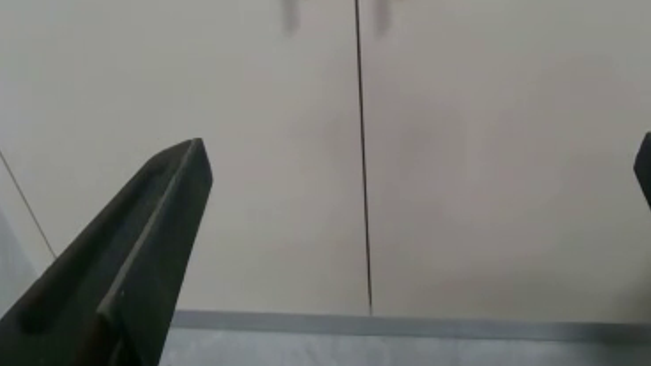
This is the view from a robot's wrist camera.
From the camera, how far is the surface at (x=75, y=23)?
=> I'd say 55.4cm.
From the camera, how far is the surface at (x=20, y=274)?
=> I'd say 74.6cm.
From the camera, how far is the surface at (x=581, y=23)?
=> I'd say 48.5cm.
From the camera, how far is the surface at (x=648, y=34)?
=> I'd say 48.2cm.
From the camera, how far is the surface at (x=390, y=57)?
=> I'd say 53.2cm.
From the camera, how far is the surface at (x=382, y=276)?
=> I'd say 72.0cm.
